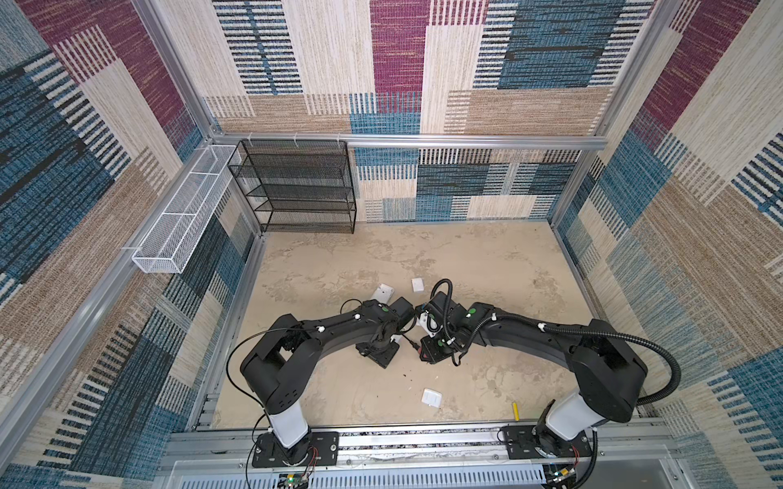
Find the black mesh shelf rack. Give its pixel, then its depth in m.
(292, 187), 1.125 m
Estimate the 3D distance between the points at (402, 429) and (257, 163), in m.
0.931
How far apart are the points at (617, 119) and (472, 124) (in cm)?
42.0
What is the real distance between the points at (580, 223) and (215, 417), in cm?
128.6
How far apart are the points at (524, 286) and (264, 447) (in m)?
0.889
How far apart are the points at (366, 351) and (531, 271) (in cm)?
65.8
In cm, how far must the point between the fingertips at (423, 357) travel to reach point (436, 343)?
11.4
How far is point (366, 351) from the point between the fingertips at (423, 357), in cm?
16.5
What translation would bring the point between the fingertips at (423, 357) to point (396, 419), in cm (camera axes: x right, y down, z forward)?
-7.5, 14.1, -5.3
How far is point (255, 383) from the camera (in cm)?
47.2
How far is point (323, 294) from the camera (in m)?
1.038
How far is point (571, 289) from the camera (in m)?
1.050
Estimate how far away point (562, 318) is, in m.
0.975
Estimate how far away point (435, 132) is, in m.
0.983
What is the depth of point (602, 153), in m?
0.986
